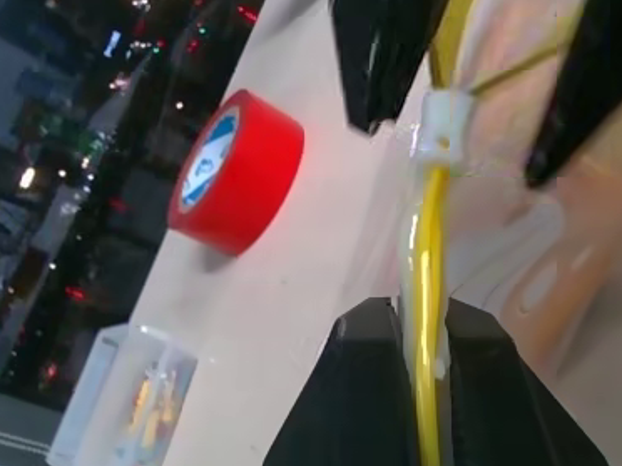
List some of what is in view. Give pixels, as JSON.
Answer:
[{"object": "clear plastic bag", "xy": [569, 251]}]

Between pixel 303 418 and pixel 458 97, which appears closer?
pixel 303 418

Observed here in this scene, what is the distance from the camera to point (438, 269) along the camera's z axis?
0.078 meters

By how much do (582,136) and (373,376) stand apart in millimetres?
41

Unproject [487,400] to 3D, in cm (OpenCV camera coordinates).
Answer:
(1.8, 1.7, 6.6)

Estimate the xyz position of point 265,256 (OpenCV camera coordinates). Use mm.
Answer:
(-28, 15, 409)

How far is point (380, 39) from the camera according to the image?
0.083 meters

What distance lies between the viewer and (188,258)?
1.796 ft

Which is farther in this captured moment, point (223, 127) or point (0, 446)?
point (0, 446)

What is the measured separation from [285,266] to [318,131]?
0.315 feet

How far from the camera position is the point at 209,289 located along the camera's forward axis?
0.469 meters

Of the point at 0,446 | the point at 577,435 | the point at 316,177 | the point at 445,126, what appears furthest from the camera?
the point at 0,446

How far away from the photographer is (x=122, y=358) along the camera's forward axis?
46.0 centimetres

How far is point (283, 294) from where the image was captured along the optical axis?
0.362m

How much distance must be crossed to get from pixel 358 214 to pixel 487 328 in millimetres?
250

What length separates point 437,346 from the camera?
73 mm

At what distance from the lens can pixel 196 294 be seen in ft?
1.609
